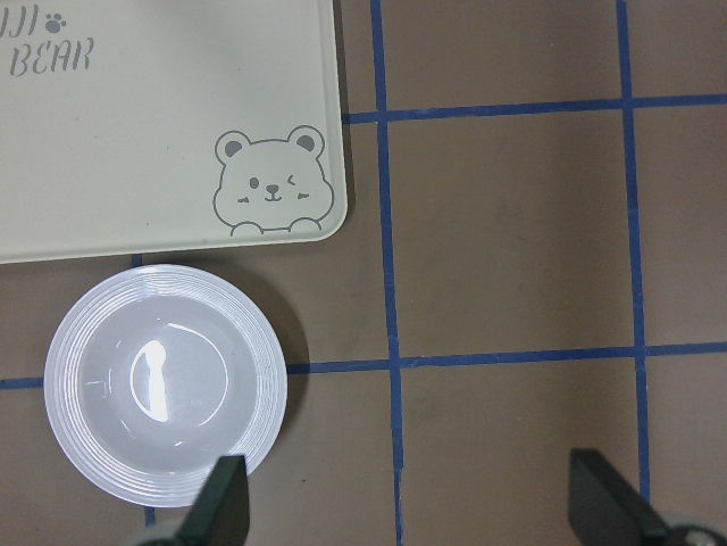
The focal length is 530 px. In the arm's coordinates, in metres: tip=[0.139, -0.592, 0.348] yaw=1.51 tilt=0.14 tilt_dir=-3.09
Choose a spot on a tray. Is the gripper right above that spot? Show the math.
Tray: pixel (170, 124)
Where the gripper would land: (385, 348)
Gap right in the image ≈ -0.203 m
Gap up in the image ≈ 0.217 m
Image right, in the arm's axes = (cos(yaw), sin(yaw)) = (cos(1.51), sin(1.51)) = (0.061, 0.998)
Image up, in the arm's axes = (-sin(yaw), cos(yaw)) = (-0.998, 0.061)
Move = gap right · image right + gap up · image up = -0.203 · (0.061, 0.998) + 0.217 · (-0.998, 0.061) = (-0.229, -0.189) m
Target = tip + move = (0.139, -0.592) + (-0.229, -0.189) = (-0.090, -0.781) m
Distance to move = √((-0.229)² + (-0.189)²) = 0.297 m
Lined up (within 0.02 m)? 0.297 ≥ 0.02, so no
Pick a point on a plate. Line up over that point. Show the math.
Plate: pixel (167, 381)
Where the gripper would land: (385, 348)
Gap right in the image ≈ -0.210 m
Gap up in the image ≈ -0.029 m
Image right, in the arm's axes = (cos(yaw), sin(yaw)) = (cos(1.51), sin(1.51)) = (0.061, 0.998)
Image up, in the arm's axes = (-sin(yaw), cos(yaw)) = (-0.998, 0.061)
Move = gap right · image right + gap up · image up = -0.210 · (0.061, 0.998) + (-0.029) · (-0.998, 0.061) = (0.016, -0.211) m
Target = tip + move = (0.139, -0.592) + (0.016, -0.211) = (0.155, -0.803) m
Distance to move = √(0.016² + (-0.211)²) = 0.212 m
Lined up before the move (within 0.02 m)? 0.212 ≥ 0.02, so no
